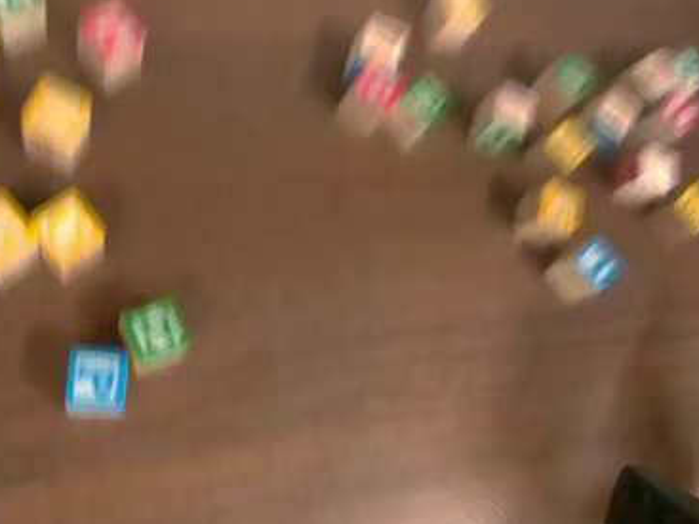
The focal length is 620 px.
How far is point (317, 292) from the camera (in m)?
0.414
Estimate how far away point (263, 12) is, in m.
0.456
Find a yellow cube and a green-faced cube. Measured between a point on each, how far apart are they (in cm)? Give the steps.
Yellow cube: pixel (65, 221), depth ≈ 34.6 cm
Green-faced cube: pixel (151, 324), depth ≈ 34.6 cm
Offset in the image plane ≈ 7.5 cm
Depth offset = 34.6 - 34.6 = 0.0 cm
Distance = sqrt(offset in the image plane^2 + depth offset^2) = sqrt(7.5^2 + 0.0^2) = 7.5 cm
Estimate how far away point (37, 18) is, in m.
0.381
